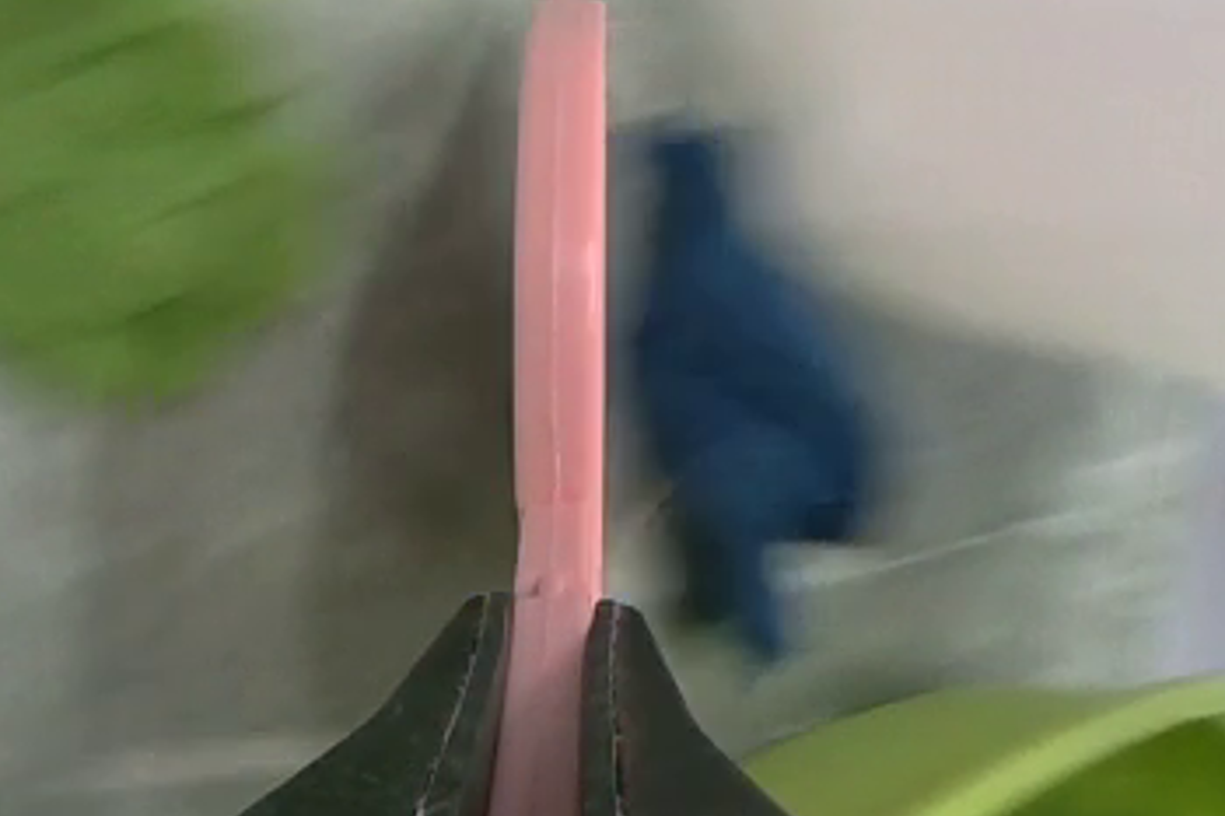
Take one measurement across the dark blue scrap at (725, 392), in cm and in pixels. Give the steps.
Physical span: about 4.4 cm
Edge pixels: (637, 414), (845, 364)
Span in the image = sqrt((845 - 637)^2 + (414 - 364)^2) = 214 px
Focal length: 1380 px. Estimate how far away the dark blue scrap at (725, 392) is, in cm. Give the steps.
Distance from the camera = focal length * physical span / span in the image = 1380 * 4.4 / 214 = 28.4 cm
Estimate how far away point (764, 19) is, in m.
0.279
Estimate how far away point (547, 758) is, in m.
0.114
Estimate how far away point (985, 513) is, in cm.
39.1
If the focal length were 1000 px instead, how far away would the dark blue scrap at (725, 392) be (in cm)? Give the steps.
Distance from the camera = focal length * physical span / span in the image = 1000 * 4.4 / 214 = 20.6 cm
